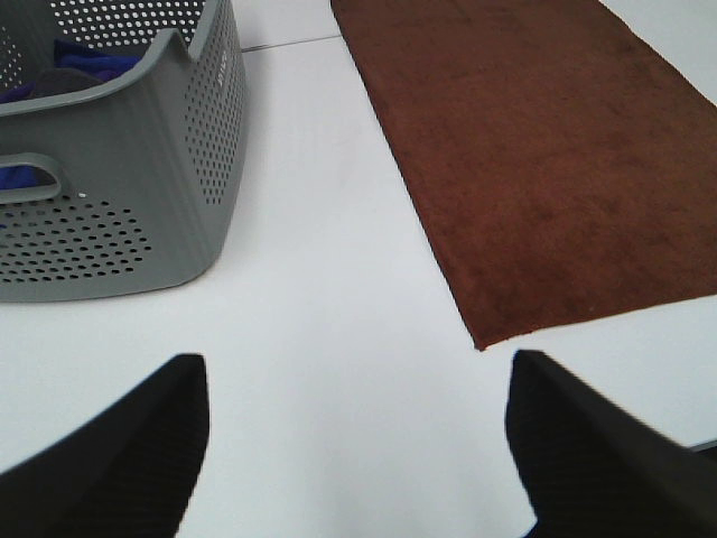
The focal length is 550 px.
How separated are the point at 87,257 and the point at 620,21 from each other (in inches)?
25.79

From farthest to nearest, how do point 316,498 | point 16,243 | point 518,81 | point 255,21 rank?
point 255,21 → point 518,81 → point 16,243 → point 316,498

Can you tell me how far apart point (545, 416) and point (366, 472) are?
0.911ft

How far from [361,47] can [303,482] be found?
51.3 centimetres

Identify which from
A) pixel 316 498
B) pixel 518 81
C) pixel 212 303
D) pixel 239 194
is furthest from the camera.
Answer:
pixel 518 81

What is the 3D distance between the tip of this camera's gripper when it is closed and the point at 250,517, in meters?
0.264

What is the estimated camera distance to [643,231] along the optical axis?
468 mm

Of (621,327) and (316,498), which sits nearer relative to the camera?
(316,498)

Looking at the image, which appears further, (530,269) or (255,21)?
(255,21)

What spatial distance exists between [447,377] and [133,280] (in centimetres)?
25.2

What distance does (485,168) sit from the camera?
1.733 ft

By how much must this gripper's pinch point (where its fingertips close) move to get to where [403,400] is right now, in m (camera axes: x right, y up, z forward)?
(0.033, -0.076, 0.261)

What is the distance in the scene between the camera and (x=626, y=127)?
0.557 metres

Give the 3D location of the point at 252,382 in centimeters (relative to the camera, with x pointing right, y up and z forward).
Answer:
(-7.4, -9.9, 39.7)

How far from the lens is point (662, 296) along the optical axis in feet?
1.396

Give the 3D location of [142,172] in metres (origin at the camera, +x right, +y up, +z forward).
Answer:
(-0.137, 0.047, 0.358)

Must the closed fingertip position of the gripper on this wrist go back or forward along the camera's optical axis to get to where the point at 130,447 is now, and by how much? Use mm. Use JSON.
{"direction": "back", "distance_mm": 38}

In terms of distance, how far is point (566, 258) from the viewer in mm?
454

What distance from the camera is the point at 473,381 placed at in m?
0.389

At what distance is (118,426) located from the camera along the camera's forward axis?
0.086m

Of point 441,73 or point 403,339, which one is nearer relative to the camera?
point 403,339

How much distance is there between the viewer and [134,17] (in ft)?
2.037

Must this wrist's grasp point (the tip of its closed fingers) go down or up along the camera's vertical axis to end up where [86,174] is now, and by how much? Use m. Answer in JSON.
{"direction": "up", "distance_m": 0.075}

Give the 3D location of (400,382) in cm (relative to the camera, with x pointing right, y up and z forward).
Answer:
(3.1, -9.8, 39.1)

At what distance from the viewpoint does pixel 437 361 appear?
40.0cm

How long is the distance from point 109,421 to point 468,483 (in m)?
0.305

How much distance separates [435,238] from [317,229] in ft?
0.341
